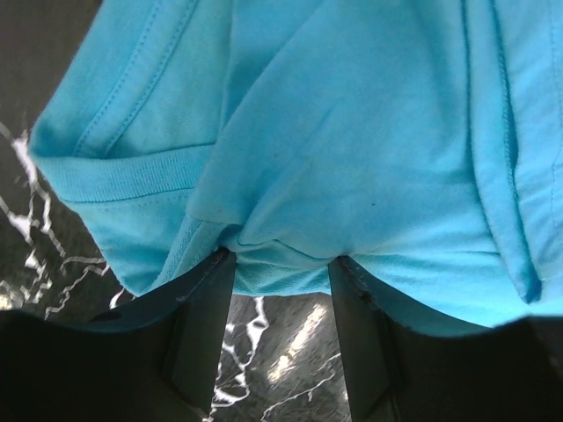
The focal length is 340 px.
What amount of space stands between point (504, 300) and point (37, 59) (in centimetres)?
20.5

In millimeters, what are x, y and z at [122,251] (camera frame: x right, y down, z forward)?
(-65, 15, 138)

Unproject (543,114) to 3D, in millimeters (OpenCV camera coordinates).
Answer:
(90, -34, 117)

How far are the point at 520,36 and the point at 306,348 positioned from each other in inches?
6.58

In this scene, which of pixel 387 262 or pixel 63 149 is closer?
pixel 63 149

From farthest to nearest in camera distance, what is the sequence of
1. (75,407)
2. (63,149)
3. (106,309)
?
(106,309) → (63,149) → (75,407)

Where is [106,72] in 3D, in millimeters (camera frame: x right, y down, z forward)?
(-56, -45, 108)

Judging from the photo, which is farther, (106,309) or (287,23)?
(106,309)

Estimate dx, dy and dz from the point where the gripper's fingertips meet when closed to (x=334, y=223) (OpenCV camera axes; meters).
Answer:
(0.022, -0.016, -0.018)

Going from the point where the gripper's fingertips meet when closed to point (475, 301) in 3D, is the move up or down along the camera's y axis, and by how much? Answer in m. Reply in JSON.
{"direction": "down", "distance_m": 0.020}

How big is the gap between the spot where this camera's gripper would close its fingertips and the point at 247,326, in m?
0.052

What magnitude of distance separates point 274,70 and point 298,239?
2.40 inches

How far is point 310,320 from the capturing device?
178mm

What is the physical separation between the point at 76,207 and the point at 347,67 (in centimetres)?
10.8

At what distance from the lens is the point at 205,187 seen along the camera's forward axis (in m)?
0.121

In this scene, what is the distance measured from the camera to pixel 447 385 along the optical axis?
0.050 metres

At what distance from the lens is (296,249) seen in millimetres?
136

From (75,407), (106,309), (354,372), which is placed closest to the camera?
(75,407)

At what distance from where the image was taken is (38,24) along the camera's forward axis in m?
0.104

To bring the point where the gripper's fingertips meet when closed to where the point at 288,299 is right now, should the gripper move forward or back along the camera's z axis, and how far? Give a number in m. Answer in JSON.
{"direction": "forward", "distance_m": 0.020}

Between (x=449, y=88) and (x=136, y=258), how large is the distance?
0.134 m

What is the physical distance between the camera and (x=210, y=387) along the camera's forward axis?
0.109 metres

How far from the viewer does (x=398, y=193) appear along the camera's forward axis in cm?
12.9

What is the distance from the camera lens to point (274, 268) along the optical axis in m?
0.146

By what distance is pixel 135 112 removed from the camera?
116mm

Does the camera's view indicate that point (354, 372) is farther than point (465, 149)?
No

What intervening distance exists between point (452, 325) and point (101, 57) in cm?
12.2
